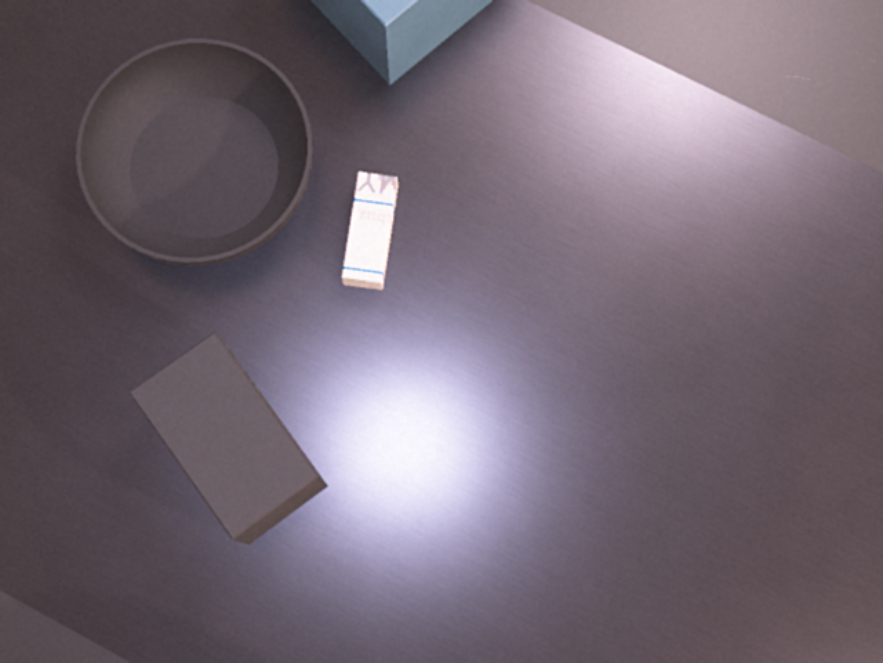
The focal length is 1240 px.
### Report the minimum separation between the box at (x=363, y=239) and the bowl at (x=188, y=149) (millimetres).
23

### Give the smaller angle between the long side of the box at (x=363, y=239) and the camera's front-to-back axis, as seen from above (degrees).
5

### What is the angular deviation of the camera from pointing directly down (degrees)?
12

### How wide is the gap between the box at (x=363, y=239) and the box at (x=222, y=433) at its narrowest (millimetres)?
62

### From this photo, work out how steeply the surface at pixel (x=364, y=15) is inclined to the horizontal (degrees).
89

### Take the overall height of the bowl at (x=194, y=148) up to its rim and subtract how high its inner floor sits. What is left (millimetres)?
26

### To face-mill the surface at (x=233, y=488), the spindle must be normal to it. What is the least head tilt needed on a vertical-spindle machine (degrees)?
0

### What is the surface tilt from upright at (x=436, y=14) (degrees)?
0

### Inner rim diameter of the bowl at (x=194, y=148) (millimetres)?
106

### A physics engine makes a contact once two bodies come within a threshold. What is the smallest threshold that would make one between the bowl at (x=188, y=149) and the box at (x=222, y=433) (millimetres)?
38

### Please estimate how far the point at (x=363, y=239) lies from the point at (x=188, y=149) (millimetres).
99

